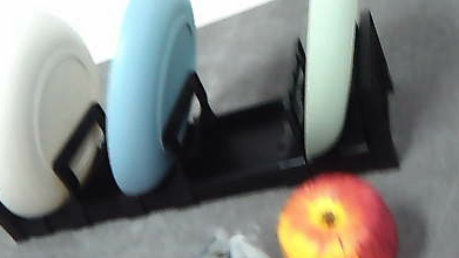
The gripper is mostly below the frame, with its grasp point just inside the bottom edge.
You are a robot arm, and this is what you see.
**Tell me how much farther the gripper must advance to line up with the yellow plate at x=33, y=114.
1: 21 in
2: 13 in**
2

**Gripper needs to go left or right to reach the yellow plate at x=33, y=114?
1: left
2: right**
1

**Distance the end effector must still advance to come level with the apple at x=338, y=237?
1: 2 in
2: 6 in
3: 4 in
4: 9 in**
2

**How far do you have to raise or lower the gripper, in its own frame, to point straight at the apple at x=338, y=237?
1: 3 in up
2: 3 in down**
2

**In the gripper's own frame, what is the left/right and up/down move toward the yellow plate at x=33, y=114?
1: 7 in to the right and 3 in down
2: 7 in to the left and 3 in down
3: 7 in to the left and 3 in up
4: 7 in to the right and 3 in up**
2

